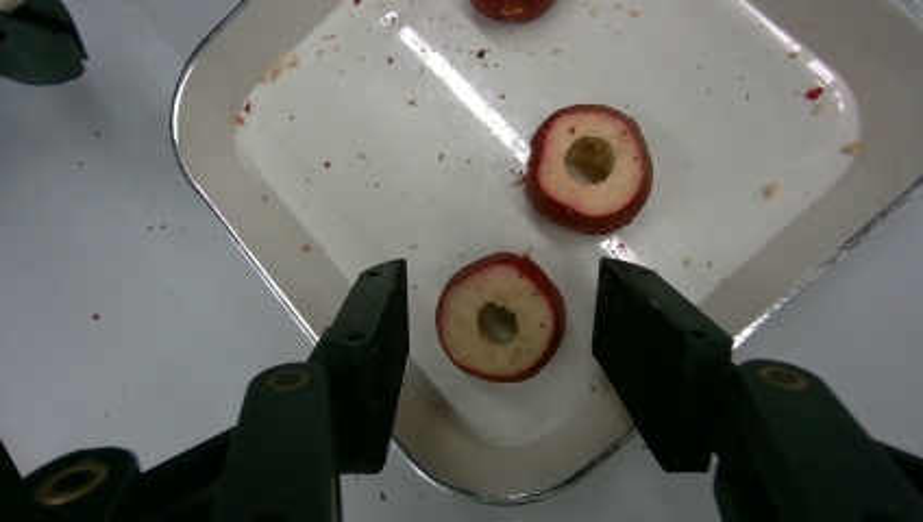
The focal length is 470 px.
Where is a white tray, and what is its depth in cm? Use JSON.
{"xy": [360, 109], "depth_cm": 13.9}
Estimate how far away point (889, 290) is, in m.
0.11
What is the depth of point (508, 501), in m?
0.11
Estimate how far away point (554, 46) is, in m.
0.13
